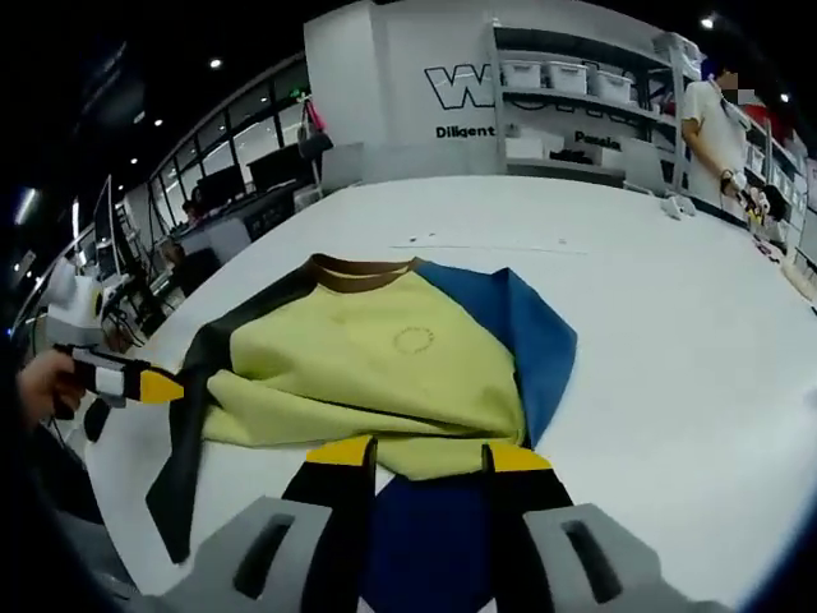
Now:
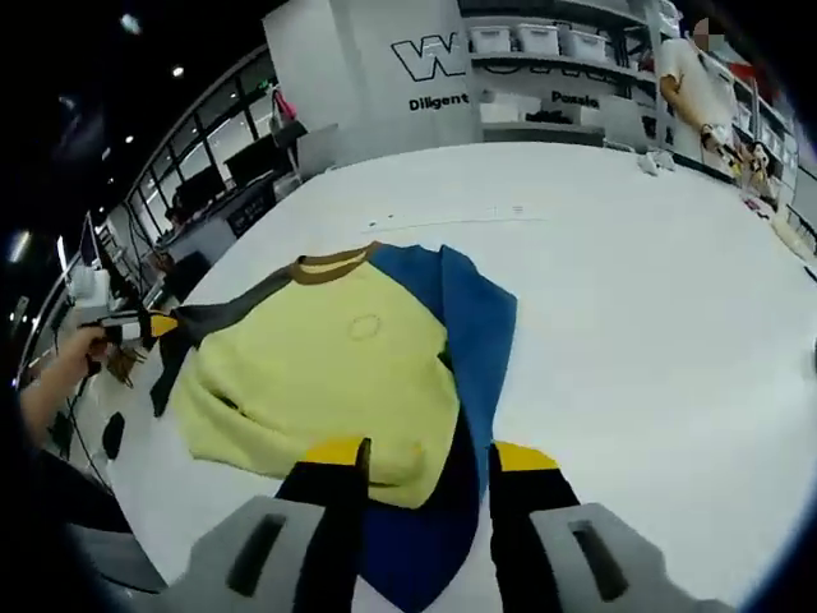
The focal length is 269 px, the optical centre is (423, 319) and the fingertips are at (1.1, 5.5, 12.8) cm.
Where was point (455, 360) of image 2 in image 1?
[524, 383]
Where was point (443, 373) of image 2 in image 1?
[511, 394]
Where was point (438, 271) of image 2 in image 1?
[499, 292]
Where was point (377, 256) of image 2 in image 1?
[422, 270]
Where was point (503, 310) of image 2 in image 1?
[566, 336]
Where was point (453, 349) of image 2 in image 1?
[522, 371]
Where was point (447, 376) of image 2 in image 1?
[514, 396]
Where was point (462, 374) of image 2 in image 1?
[528, 395]
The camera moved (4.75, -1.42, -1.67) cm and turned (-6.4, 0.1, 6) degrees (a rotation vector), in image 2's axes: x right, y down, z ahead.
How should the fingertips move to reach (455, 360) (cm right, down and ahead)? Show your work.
In image 1: (524, 383)
Lens distortion: too large to triangulate
Estimated depth ≈ 17.0 cm
Right of the camera = (x - centre x) × depth / focal length = (455 - 423) × 17.0 / 269 = 2.0 cm
Down from the camera = (y - centre y) × depth / focal length = (360 - 319) × 17.0 / 269 = 2.6 cm
Offset = (right, down, depth) - fingertips = (2.0, 2.6, 17.0) - (1.1, 5.5, 12.8) = (0.9, -2.9, 4.2) cm
Between the fingers? no
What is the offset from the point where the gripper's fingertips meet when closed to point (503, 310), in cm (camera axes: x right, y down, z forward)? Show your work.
In image 1: (566, 336)
Lens distortion: too large to triangulate
Estimated depth ≈ 21.5 cm
Right of the camera ≈ 6.6 cm
Down from the camera ≈ -0.7 cm
Offset = (right, down, depth) - fingertips = (6.6, -0.7, 21.5) - (1.1, 5.5, 12.8) = (5.5, -6.2, 8.7) cm
Between the fingers? no
